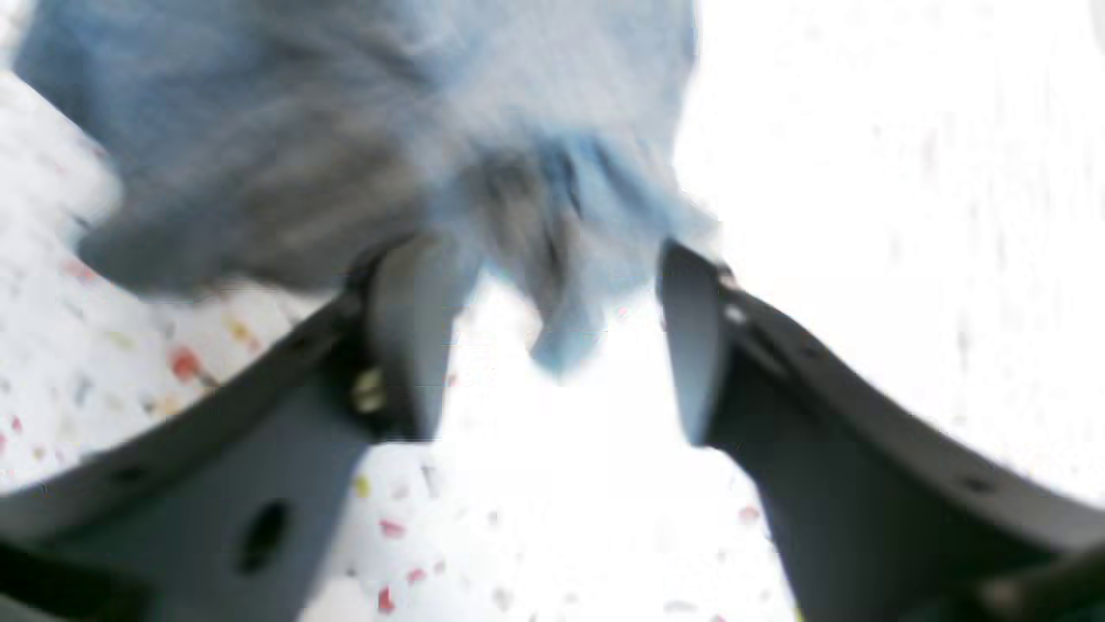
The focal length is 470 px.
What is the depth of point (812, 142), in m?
0.27
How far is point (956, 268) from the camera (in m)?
0.28
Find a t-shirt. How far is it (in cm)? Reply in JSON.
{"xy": [345, 130], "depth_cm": 23.2}
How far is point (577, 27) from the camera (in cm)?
25.5
